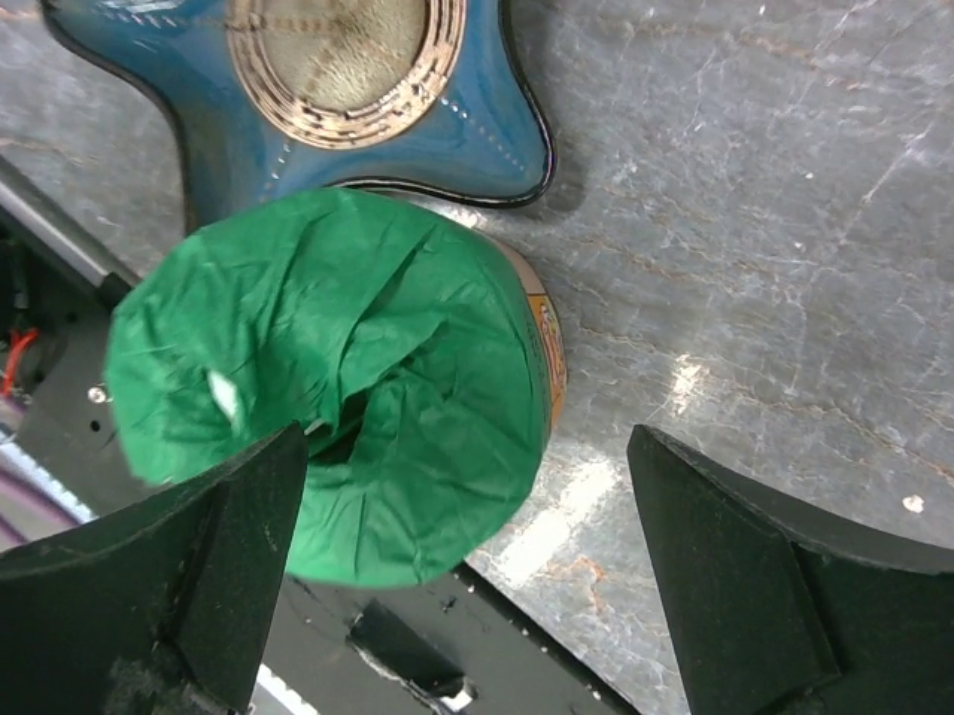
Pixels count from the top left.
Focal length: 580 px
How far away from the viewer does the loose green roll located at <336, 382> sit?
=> 14 centimeters
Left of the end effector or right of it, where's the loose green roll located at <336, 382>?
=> left
